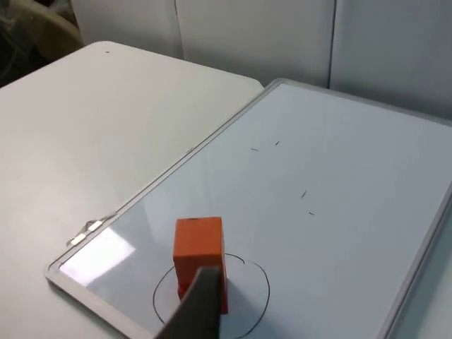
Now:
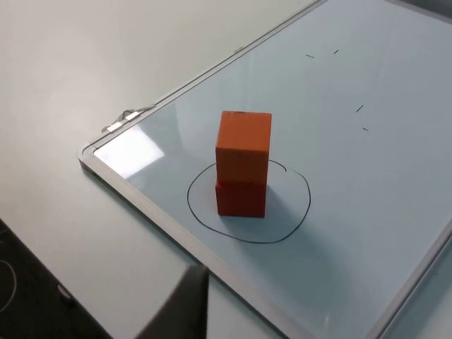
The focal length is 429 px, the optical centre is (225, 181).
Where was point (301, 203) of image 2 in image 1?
[261, 294]
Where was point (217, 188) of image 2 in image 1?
[179, 292]
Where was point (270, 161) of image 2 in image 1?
[228, 255]
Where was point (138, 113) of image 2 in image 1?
[100, 222]
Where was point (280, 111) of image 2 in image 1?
[233, 204]
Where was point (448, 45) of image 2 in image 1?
[375, 126]
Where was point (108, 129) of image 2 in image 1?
[72, 242]
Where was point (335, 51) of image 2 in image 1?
[277, 143]
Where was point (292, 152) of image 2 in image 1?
[247, 244]
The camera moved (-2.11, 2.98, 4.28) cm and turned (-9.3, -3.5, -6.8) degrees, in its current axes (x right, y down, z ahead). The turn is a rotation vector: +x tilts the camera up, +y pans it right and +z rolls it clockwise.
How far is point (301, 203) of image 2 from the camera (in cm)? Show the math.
Match in image 1: (261, 294)
Lens distortion: small
Corrected for the turn = (261, 294) rotated by (9.3, 3.5, 6.8) degrees = (277, 227)
Disparity in x = 277 - 301 = -24 px
Pixels from centre = 277 - 225 = 52 px
Depth = (focal length · move right - pixels from centre · move ahead) / disparity = (429 · (-2.11) - 52 · 4.28) / (-24) = (-905.19 - 222.56) / (-24) = -1127.75 / (-24) = 47.0 cm
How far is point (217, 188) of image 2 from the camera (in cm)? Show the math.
Match in image 1: (179, 292)
Lens distortion: small
Corrected for the turn = (179, 292) rotated by (9.3, 3.5, 6.8) degrees = (198, 215)
Disparity in y = 215 - 188 = 27 px
Pixels from centre = 215 - 181 = 34 px
Depth = (focal length · move down - pixels from centre · move ahead) / disparity = (429 · 2.98 - 34 · 4.28) / 27 = (1278.42 - 145.52) / 27 = 1132.9 / 27 = 42.0 cm
